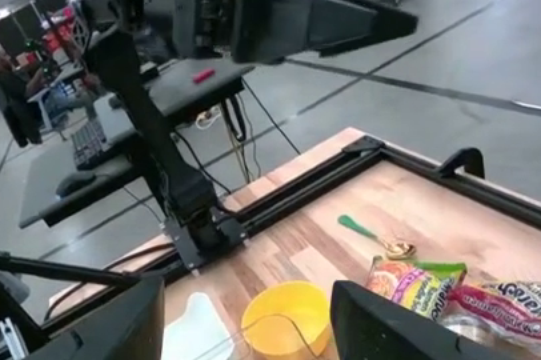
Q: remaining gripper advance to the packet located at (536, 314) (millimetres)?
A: about 254 millimetres
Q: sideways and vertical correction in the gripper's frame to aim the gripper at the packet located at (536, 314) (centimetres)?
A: 29.9 centimetres right, 16.7 centimetres down
